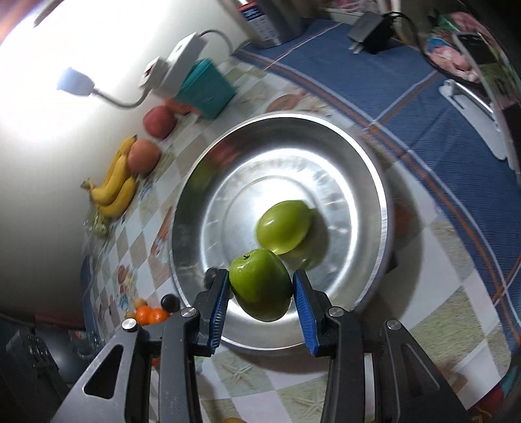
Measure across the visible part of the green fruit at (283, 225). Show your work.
Physical size: about 3.7 cm
Endpoints: (267, 209), (300, 242)
Apparent size = sqrt((300 - 267)^2 + (242 - 209)^2) = 47 px
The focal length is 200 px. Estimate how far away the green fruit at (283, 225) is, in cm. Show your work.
Distance from the camera = focal length * physical size / apparent size = 200 * 3.7 / 47 = 15.7 cm
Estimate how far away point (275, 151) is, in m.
0.21
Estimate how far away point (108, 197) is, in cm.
36.7
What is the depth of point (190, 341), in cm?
6.3
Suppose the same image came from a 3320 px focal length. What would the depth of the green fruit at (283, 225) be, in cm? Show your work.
Distance from the camera = focal length * physical size / apparent size = 3320 * 3.7 / 47 = 261.4 cm
